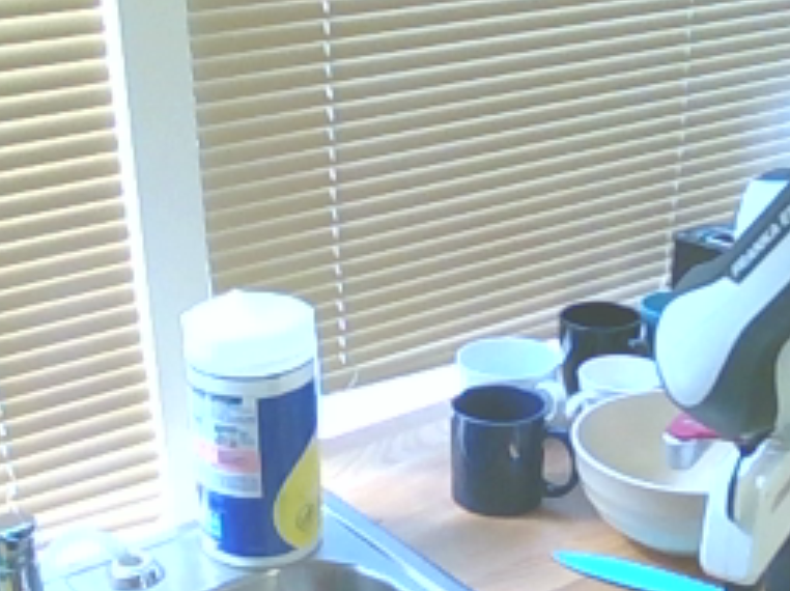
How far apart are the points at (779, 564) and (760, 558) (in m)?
0.142
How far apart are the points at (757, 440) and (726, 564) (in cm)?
8.3
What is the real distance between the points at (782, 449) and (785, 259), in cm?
23.3
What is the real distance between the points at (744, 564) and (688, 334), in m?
0.187
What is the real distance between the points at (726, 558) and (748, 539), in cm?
2.0
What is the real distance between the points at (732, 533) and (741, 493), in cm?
2.8
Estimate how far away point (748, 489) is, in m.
0.779
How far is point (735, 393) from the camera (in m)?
0.673
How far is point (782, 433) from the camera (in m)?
0.803
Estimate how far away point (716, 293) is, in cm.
67.0
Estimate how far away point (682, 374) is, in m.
0.696
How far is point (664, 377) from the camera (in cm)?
71.6
